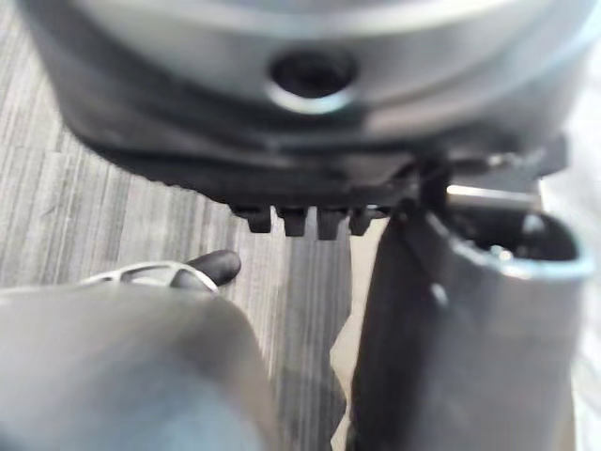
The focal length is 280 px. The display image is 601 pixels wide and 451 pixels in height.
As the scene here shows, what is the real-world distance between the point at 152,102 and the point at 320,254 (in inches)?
22.70

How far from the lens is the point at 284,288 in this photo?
1.961 feet

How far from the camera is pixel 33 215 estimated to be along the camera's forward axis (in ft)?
1.662

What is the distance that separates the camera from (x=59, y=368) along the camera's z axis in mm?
103

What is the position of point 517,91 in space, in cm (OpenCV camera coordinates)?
(3.2, -2.3, 4.4)

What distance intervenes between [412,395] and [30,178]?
2.361 ft

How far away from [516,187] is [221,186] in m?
0.056

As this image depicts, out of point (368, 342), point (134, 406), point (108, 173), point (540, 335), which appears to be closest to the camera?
point (540, 335)

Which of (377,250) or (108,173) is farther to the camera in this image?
(108,173)

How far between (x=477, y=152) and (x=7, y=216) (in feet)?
2.418

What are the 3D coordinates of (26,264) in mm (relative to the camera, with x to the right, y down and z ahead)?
(-524, 44, 504)

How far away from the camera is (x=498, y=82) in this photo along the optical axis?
0.042m

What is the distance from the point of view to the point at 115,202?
0.535 metres

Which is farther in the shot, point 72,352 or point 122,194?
point 122,194

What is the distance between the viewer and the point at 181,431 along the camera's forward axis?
94 mm

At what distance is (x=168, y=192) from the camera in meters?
0.552

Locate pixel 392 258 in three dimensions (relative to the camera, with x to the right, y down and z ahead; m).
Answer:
(0.016, 0.004, 0.058)

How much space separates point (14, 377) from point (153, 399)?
47 mm

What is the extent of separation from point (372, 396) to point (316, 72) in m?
0.062

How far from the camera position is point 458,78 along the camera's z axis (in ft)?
0.135

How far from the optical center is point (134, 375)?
0.109 m

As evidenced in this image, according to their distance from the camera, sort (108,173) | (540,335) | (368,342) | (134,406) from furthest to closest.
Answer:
(108,173) → (134,406) → (368,342) → (540,335)

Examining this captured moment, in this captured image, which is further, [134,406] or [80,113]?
[134,406]
